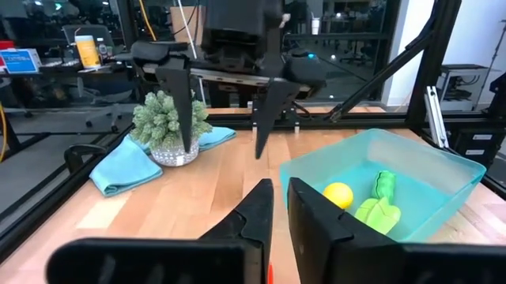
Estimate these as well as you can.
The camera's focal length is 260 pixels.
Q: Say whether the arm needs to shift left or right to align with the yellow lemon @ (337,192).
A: right
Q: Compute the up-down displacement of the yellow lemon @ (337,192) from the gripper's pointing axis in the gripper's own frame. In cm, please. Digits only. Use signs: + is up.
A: -13.5
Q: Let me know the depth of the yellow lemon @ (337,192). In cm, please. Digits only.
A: 36.8
